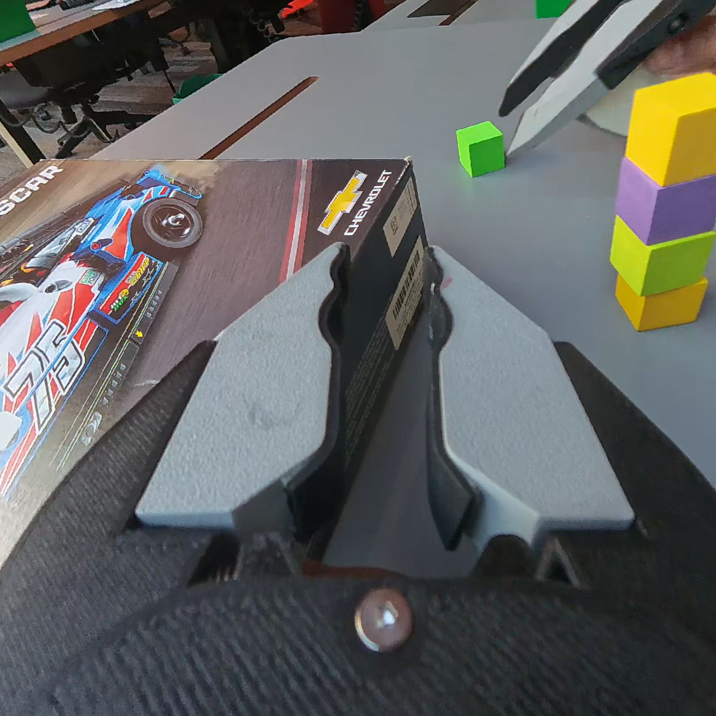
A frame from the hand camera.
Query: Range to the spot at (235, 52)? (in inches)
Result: 85.8 inches from the camera.
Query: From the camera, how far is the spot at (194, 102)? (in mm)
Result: I'd estimate 554 millimetres.
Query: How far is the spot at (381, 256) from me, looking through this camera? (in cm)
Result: I'd estimate 18.7 centimetres.
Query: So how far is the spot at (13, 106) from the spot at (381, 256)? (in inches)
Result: ~101.7 inches
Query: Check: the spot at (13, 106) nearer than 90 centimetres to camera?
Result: no
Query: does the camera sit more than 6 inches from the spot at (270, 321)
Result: no
